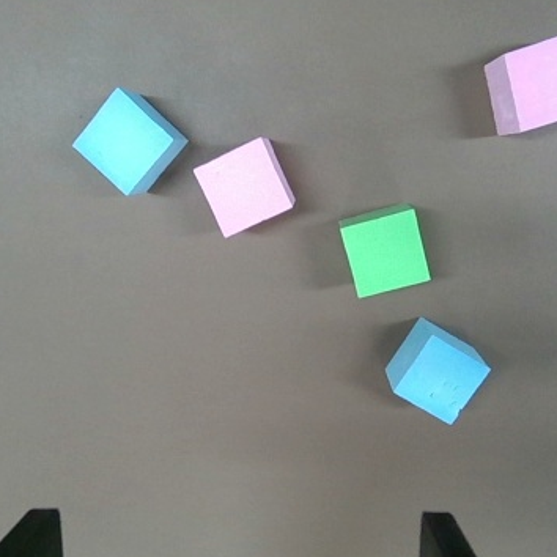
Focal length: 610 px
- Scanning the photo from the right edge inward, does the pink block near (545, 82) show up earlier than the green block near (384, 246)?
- Yes
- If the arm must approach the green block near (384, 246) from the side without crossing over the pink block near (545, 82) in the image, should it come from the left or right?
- Left
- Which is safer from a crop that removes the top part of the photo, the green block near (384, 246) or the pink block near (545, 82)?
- The green block
